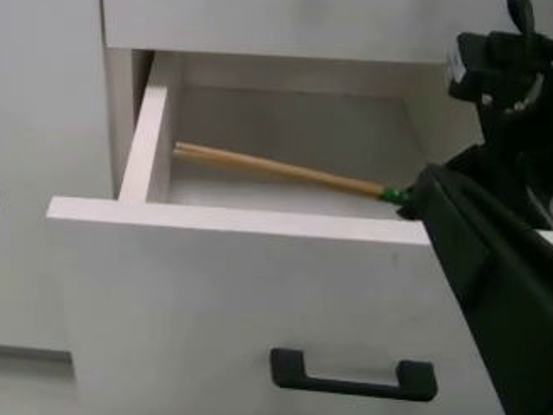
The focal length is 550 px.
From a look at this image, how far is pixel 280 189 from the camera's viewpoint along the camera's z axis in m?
0.59

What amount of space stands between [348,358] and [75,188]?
296 mm

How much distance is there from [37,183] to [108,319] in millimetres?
221

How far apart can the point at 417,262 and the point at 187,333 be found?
0.14 m

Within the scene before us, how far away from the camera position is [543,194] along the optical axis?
1.270 ft

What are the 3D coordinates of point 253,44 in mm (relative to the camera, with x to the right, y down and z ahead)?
(-19, -124, 429)

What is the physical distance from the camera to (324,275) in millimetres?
318

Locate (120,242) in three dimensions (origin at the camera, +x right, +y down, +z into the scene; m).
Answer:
(-0.086, 0.019, 0.293)

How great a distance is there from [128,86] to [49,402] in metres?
0.48

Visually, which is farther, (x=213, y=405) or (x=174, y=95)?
(x=174, y=95)

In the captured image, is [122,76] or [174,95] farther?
[174,95]

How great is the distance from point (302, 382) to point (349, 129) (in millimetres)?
390

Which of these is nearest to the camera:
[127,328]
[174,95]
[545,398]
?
[545,398]

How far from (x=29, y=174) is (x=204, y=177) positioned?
181 millimetres

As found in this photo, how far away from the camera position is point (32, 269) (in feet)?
1.86

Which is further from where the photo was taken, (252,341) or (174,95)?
(174,95)

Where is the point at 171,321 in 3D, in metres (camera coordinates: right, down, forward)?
(-0.066, 0.072, 0.338)

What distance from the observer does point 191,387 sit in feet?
1.27

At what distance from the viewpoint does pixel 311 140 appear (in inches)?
25.72

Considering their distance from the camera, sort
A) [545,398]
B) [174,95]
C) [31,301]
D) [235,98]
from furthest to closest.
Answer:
1. [235,98]
2. [31,301]
3. [174,95]
4. [545,398]

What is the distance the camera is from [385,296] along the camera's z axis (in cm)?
33.0

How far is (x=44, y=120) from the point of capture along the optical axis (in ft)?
1.49

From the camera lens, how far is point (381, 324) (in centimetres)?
34.7
